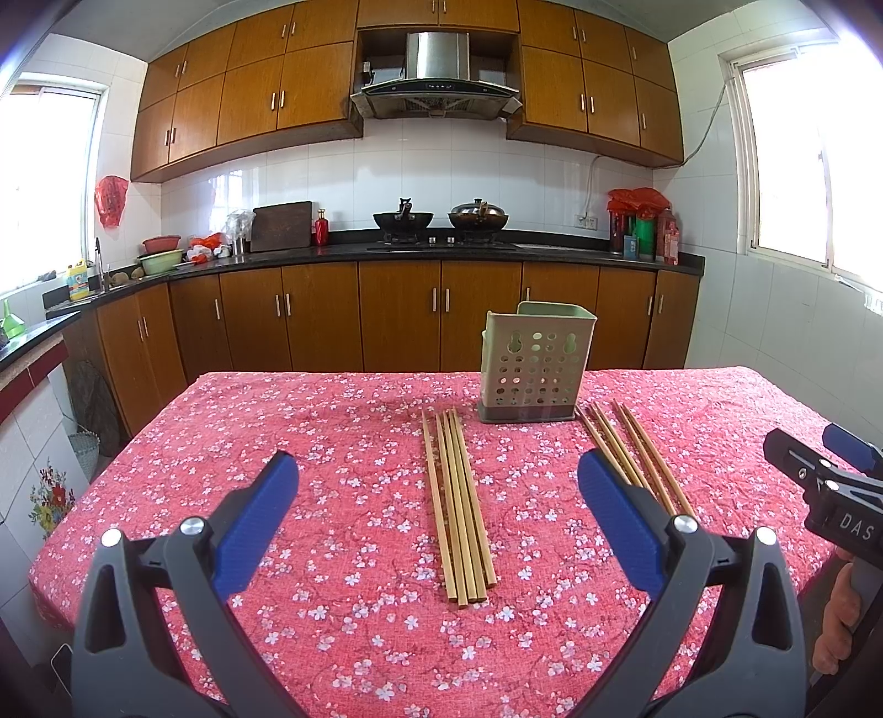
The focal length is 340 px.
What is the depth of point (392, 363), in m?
1.658
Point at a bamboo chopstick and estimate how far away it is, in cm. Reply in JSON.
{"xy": [427, 437], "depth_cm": 38.2}
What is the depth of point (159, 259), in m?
1.570
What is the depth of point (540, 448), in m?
0.368
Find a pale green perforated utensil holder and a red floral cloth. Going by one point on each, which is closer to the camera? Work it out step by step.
Pale green perforated utensil holder: at (535, 352), depth ≈ 38.7 cm
Red floral cloth: at (345, 607), depth ≈ 18.4 cm
Depths: 18.4 < 38.7
Answer: red floral cloth
